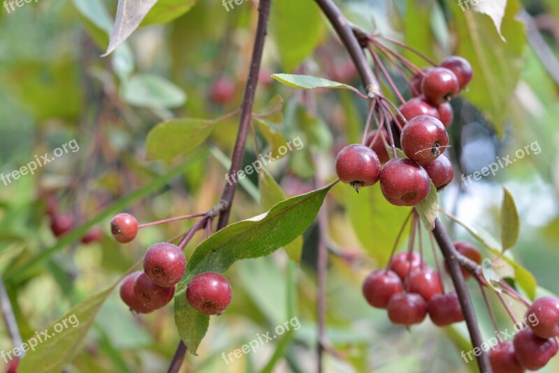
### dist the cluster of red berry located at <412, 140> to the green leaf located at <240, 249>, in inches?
Roughly 2.3 in.

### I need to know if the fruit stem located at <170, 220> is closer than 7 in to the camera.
No.

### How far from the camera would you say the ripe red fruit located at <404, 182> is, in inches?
Roughly 9.6 in.

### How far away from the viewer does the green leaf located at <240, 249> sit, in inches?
Roughly 10.3 in.

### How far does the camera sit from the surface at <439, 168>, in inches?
Roughly 10.3 in.

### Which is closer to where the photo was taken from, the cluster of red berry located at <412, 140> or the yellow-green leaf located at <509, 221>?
The cluster of red berry.

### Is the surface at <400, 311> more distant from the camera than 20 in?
No.

